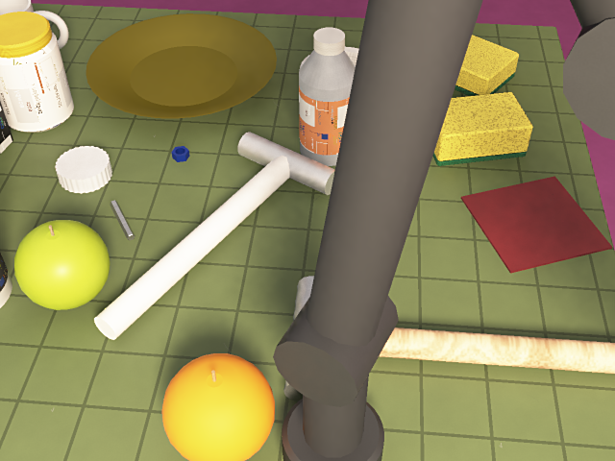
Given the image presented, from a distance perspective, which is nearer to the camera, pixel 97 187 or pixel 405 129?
pixel 405 129

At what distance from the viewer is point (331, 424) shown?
0.509m

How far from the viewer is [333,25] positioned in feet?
3.340

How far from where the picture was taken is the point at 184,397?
0.534 m

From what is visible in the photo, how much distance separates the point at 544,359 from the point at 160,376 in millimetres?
309

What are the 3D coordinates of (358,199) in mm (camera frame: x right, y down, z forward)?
(24, -14, 359)

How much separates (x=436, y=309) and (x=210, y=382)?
23.2 cm

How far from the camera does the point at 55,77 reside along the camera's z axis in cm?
82.6

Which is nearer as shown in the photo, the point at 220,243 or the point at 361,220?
the point at 361,220

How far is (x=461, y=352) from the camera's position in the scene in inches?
24.48

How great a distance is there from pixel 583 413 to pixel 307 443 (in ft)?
0.733

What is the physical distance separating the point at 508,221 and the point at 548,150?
5.07 inches

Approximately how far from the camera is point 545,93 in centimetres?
90.8

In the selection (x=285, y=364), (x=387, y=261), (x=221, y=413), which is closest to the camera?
(x=387, y=261)

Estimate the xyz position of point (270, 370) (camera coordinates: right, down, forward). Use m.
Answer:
(-0.030, 0.114, 0.634)

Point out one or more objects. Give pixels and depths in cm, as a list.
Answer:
- nut (180, 154): 83.0 cm
- bottle (324, 96): 75.4 cm

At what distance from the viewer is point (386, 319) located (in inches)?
18.58

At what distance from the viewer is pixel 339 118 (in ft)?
2.542
